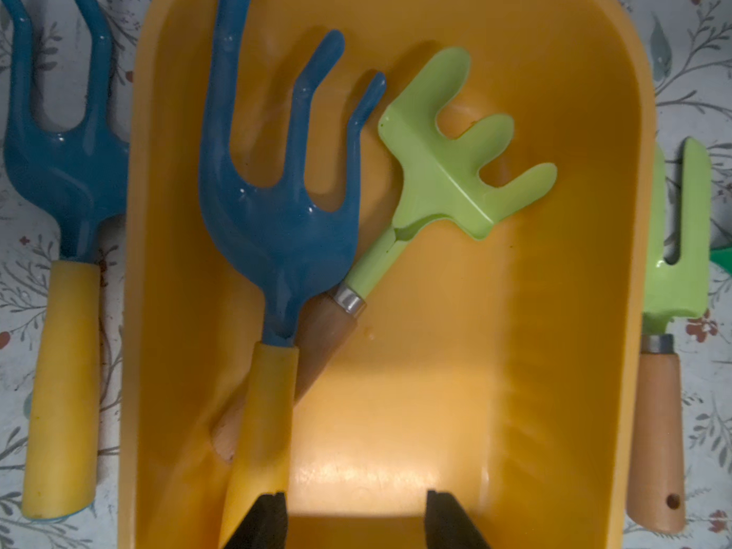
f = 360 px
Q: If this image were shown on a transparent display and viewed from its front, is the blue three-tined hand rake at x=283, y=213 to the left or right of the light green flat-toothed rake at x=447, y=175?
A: left
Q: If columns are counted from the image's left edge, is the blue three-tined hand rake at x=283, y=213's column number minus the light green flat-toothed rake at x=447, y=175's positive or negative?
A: negative
